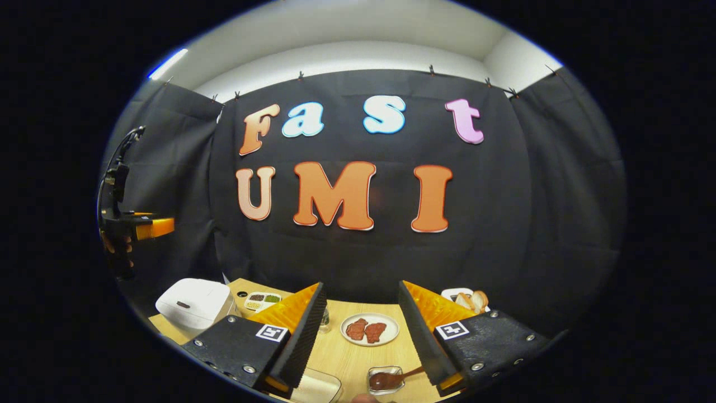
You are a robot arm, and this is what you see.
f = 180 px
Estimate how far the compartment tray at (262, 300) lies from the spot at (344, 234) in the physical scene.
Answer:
52.5 centimetres
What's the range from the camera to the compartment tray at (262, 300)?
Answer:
60.4 centimetres
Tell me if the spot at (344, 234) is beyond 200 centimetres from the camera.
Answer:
no
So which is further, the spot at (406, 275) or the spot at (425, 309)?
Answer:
the spot at (406, 275)
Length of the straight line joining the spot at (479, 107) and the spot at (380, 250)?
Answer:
108.2 centimetres
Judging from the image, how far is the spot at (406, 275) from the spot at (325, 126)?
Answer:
90.4 centimetres
